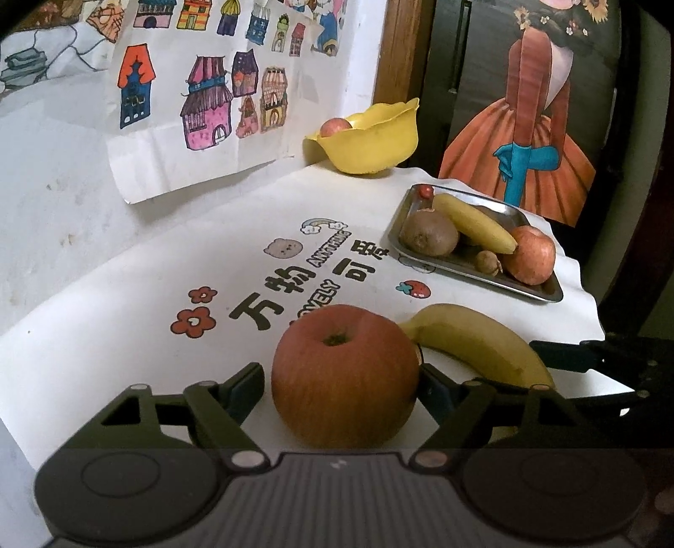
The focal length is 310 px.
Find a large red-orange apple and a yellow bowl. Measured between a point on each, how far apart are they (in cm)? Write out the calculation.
Large red-orange apple: pixel (345, 368), depth ≈ 11.4 cm
Yellow bowl: pixel (382, 138), depth ≈ 45.9 cm
Gap in the image plane ≈ 28.6 cm
Depth gap = 45.9 - 11.4 = 34.5 cm
Total distance = sqrt(gap in the image plane^2 + depth gap^2) = sqrt(28.6^2 + 34.5^2) = 44.8 cm
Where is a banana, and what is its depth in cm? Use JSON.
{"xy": [495, 350], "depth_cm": 17.5}
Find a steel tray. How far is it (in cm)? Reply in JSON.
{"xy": [504, 213], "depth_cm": 49.0}
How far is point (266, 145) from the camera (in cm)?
42.7
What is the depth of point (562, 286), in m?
0.319
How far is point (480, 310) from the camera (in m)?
0.257
